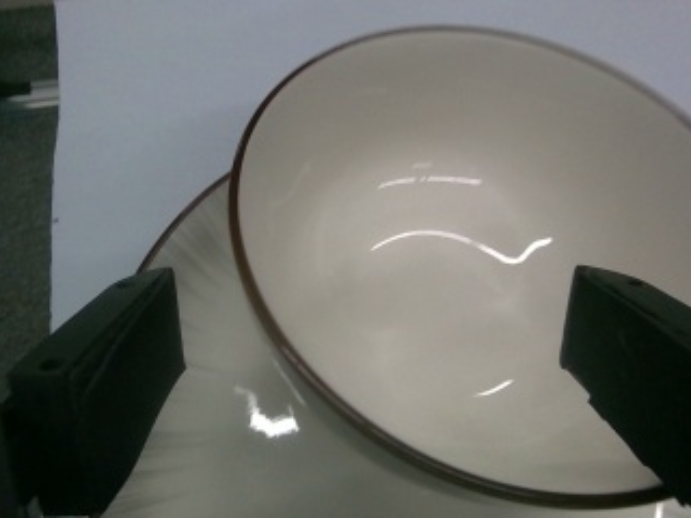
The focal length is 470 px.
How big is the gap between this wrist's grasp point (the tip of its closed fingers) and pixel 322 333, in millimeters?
43

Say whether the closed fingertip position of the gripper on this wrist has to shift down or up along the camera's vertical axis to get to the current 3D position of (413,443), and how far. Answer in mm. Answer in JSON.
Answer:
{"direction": "down", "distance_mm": 47}

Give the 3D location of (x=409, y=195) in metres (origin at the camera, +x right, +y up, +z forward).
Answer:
(0.023, 0.023, 0.170)

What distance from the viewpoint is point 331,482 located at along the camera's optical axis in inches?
5.09

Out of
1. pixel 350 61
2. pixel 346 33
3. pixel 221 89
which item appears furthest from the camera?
pixel 346 33

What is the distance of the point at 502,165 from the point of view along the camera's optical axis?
0.156 meters

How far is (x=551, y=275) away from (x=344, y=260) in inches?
2.83

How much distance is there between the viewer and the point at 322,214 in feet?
0.523

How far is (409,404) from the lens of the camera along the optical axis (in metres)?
0.145

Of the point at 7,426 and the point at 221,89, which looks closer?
the point at 7,426

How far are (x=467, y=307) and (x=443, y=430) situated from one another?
0.043m

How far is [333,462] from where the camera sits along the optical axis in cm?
13.2

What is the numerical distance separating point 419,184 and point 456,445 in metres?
0.087

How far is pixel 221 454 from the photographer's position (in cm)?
12.6

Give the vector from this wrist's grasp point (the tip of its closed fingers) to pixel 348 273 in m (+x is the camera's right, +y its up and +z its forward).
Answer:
(-0.004, 0.003, 0.048)

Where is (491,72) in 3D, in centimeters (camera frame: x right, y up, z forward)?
(4.0, 5.2, 13.1)

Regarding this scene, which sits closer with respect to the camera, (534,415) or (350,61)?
(350,61)

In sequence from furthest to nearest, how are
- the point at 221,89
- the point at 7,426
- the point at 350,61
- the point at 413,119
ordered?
the point at 221,89 → the point at 413,119 → the point at 350,61 → the point at 7,426

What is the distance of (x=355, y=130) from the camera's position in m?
0.138

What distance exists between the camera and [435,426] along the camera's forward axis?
142 millimetres

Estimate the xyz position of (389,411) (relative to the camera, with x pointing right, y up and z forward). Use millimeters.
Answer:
(13, -46, 143)

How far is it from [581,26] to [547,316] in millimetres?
170

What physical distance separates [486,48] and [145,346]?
11.3cm

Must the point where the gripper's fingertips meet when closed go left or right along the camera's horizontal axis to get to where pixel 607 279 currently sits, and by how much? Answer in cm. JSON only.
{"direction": "right", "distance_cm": 4.2}

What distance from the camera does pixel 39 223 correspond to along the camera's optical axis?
89.6cm

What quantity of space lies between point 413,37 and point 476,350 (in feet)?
0.319
